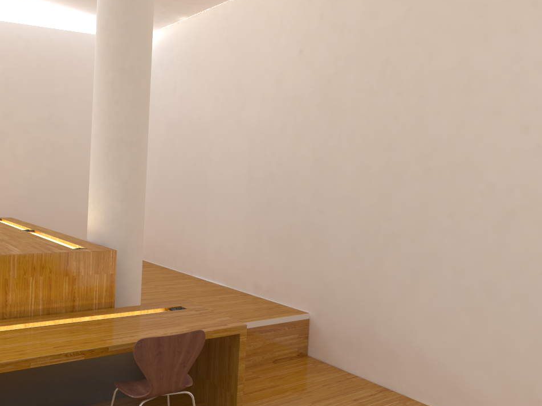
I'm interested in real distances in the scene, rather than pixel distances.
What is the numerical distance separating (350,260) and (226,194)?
193cm

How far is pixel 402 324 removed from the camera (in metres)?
3.69

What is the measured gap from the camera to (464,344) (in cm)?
330

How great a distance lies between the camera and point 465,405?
3.29 metres

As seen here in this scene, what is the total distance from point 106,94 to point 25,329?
1818mm

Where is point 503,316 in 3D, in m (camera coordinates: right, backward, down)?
(1.43, -3.10, 0.70)

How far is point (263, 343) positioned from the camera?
4.15 meters

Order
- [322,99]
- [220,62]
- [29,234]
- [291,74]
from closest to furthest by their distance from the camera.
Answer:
1. [29,234]
2. [322,99]
3. [291,74]
4. [220,62]

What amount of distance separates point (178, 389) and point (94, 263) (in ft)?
3.67

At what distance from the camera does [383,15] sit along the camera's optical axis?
12.8 feet

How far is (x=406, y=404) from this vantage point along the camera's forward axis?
3.50 m

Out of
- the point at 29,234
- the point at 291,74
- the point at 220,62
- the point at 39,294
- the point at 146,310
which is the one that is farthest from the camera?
the point at 220,62

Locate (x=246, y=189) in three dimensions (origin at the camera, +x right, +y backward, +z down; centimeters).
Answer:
(-26, -527, -14)

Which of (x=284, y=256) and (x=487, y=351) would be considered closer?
(x=487, y=351)

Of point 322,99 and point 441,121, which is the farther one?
point 322,99

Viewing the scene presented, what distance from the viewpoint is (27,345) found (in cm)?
249

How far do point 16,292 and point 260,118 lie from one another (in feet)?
9.48

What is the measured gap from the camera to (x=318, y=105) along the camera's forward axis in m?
4.45

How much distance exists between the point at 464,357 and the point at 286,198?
2115mm

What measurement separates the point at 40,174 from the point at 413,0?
498 centimetres

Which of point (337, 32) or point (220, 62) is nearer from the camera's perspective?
point (337, 32)

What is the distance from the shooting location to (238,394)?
10.1 ft

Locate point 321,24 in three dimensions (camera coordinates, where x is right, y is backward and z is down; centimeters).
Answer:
(45, -445, -158)
